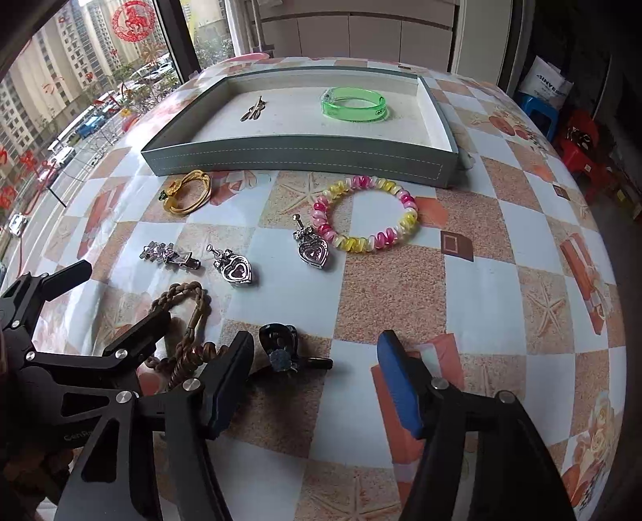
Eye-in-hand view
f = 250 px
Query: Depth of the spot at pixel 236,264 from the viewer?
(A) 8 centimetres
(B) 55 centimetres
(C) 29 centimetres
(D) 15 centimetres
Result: D
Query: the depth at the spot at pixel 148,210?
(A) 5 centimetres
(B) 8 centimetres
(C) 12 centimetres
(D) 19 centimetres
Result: D
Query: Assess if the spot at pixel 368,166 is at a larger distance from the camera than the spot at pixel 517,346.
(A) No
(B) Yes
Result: B
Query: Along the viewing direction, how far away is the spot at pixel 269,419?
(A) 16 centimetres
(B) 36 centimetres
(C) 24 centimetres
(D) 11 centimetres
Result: D
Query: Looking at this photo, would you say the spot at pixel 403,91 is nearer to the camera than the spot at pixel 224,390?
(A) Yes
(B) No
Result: B
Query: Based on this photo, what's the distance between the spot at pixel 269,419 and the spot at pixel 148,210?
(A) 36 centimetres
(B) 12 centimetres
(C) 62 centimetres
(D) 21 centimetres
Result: D
